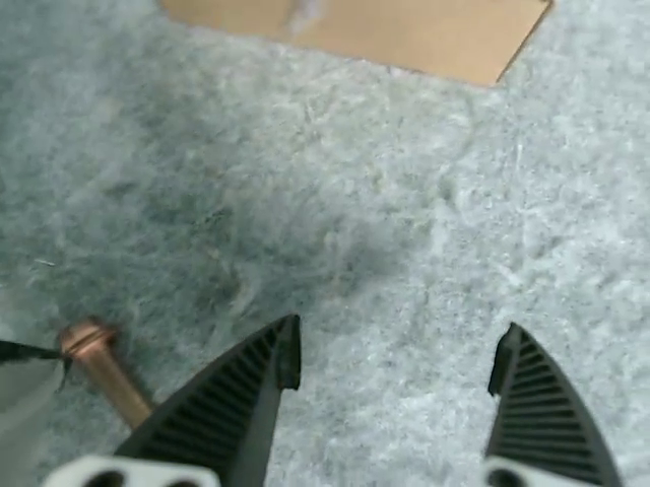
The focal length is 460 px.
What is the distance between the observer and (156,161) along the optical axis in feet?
0.60

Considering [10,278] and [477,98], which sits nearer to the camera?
[10,278]

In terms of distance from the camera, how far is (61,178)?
18.0cm

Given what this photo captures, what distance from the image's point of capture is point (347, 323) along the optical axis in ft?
0.56

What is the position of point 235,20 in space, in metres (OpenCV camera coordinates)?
(-0.043, -0.094, 0.194)

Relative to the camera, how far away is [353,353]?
16.9 centimetres

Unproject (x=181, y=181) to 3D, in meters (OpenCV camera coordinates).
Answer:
(-0.062, -0.025, 0.183)

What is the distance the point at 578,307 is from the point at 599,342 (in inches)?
0.58

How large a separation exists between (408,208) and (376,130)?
0.04m

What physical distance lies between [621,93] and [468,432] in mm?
162

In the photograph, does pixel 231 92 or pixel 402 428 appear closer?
pixel 402 428

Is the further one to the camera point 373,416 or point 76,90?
point 76,90

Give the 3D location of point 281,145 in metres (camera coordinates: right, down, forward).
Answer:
(-0.023, -0.041, 0.189)

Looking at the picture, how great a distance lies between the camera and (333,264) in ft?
0.58

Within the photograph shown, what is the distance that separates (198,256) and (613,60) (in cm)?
20.3

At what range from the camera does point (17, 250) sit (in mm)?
172

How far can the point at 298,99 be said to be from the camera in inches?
7.67

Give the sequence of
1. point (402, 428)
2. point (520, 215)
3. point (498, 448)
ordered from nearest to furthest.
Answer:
1. point (498, 448)
2. point (402, 428)
3. point (520, 215)

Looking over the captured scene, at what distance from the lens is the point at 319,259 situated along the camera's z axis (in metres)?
0.18

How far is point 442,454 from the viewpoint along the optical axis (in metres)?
0.16

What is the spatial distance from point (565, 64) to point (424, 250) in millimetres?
111

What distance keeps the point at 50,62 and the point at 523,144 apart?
20.2 cm

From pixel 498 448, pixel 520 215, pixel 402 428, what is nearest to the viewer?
pixel 498 448
